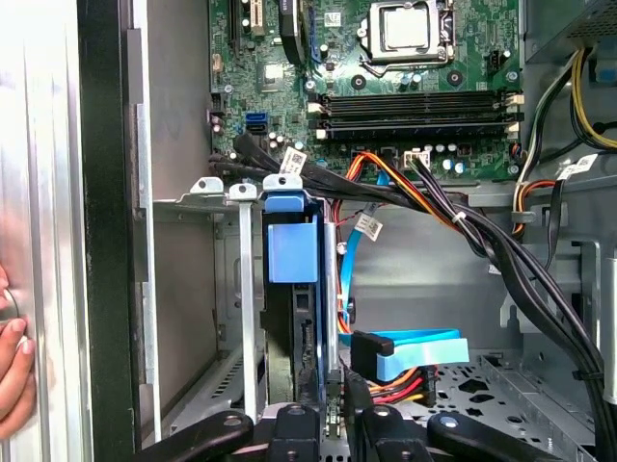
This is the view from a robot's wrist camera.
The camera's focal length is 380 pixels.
Compare the spot at x=249, y=30 with the drive latch located at x=291, y=247: which one is closer to the camera?
The drive latch located at x=291, y=247 is closer to the camera.
Which one's further back, the spot at x=437, y=430 or the spot at x=470, y=342?
The spot at x=470, y=342 is more distant.
For this image, is the spot at x=355, y=164 less than 20 in away from the camera?
yes
